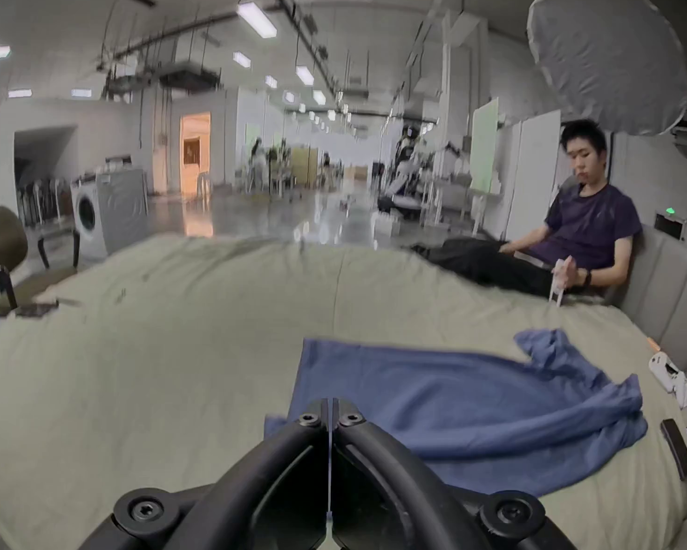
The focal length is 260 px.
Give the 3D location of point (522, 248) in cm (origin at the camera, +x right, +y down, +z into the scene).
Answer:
(73.9, -11.4, 93.9)

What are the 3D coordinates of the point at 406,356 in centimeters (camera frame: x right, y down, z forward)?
(10.9, 13.8, 43.1)

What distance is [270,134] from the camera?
6542 mm

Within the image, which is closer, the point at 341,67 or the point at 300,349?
the point at 300,349

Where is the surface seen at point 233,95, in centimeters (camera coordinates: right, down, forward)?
(-280.2, -474.6, 553.1)

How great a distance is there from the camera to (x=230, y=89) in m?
5.465

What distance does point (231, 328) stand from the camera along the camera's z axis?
462 millimetres

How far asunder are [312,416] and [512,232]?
147.71 inches

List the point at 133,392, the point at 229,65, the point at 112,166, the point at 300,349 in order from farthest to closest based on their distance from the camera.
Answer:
the point at 229,65 → the point at 112,166 → the point at 300,349 → the point at 133,392

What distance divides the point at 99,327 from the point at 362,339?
551mm

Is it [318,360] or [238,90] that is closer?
[318,360]

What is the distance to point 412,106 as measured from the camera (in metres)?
6.137

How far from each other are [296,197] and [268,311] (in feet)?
18.320

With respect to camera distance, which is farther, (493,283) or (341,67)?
(341,67)

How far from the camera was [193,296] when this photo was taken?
55.8 centimetres

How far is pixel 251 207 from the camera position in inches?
180.68

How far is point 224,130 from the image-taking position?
5881 mm

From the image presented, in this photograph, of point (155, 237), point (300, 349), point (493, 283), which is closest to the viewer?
point (300, 349)

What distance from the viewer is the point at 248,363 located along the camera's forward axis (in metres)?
0.385

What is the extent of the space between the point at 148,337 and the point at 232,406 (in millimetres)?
246

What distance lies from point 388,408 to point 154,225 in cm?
441.6

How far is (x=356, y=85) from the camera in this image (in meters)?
6.218

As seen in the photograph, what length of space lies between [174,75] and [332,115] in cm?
431.5
